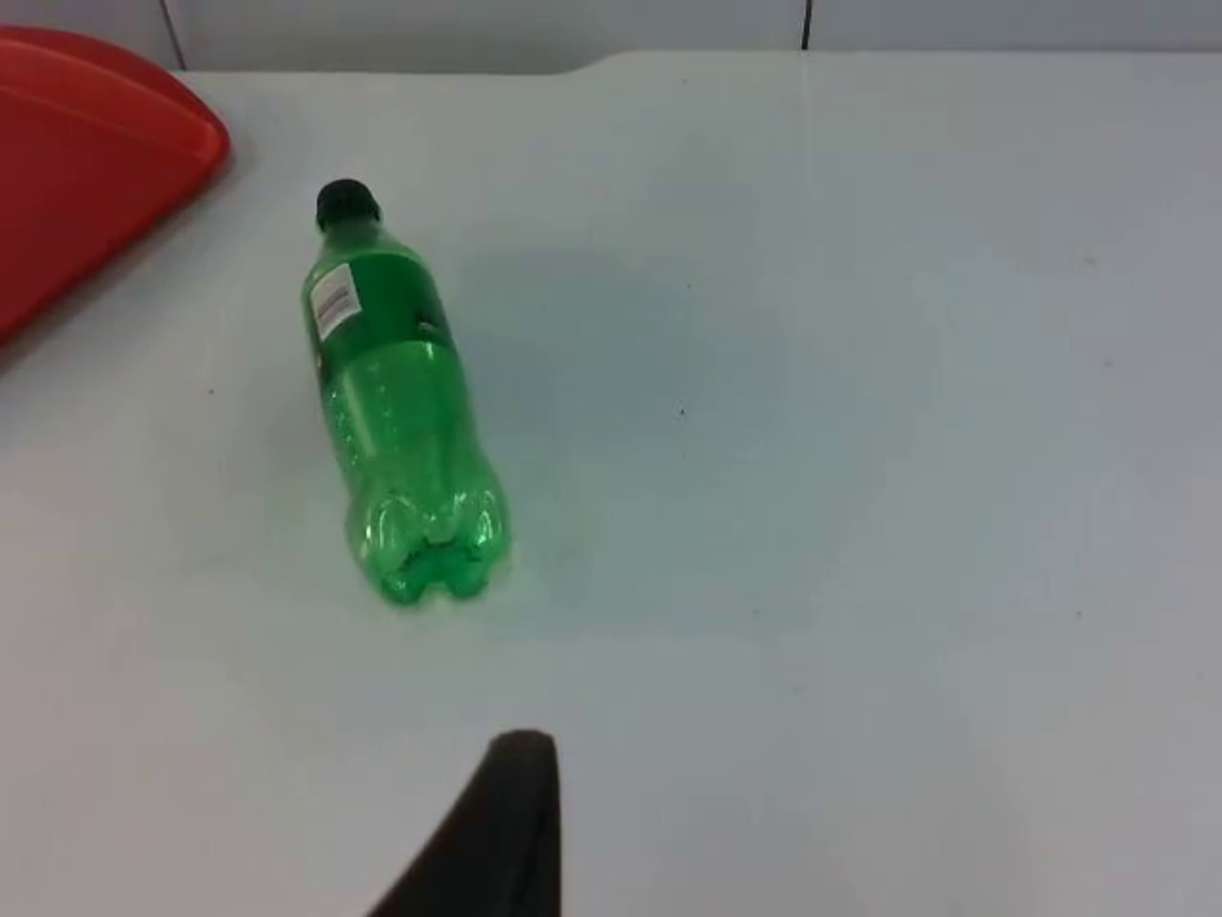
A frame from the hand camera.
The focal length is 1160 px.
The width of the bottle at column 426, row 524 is 6 centimeters.
